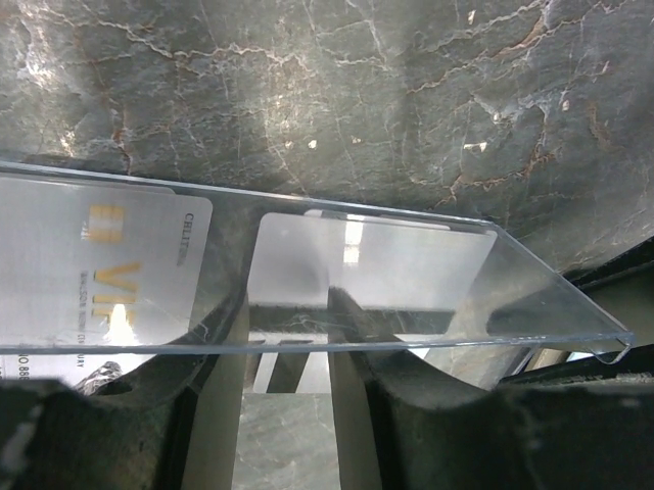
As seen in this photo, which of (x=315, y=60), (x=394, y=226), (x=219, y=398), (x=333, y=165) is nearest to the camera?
(x=219, y=398)

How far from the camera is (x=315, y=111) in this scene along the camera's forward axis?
4.90 inches

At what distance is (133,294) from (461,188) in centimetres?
11.6

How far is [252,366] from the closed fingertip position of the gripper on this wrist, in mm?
39

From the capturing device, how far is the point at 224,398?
0.089 metres

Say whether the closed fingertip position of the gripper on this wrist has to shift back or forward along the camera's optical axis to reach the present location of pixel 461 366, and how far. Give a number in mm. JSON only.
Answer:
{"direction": "forward", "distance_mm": 83}

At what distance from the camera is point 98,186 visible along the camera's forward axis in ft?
0.374

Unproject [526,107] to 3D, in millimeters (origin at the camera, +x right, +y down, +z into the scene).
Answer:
(65, -45, 150)

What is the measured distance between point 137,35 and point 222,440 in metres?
0.091

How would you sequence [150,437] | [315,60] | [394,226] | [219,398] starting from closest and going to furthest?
1. [150,437]
2. [219,398]
3. [315,60]
4. [394,226]

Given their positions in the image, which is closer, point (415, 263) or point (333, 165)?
point (333, 165)

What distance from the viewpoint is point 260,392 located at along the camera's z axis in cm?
18.4

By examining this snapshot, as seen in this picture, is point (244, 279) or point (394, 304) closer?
point (244, 279)

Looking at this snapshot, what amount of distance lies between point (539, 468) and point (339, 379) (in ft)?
0.258

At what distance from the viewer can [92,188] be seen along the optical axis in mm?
114

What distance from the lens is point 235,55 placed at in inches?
4.26

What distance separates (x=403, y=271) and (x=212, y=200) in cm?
7.5

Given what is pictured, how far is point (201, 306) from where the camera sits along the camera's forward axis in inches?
5.63

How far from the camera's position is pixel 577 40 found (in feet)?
0.464

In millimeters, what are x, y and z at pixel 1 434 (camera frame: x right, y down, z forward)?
(-23, 13, 29)

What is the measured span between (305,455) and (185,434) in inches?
7.65

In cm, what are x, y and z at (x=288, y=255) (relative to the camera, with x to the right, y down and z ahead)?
(-1.3, 0.4, 14.6)

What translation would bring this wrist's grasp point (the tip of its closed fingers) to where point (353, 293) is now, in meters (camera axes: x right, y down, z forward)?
(0.023, -0.002, 0.011)

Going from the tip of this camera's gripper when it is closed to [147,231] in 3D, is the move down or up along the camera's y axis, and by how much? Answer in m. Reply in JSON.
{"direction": "up", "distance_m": 0.023}

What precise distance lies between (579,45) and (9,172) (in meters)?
0.168

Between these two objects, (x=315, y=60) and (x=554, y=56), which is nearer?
(x=315, y=60)

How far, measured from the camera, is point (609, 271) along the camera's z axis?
0.159 meters
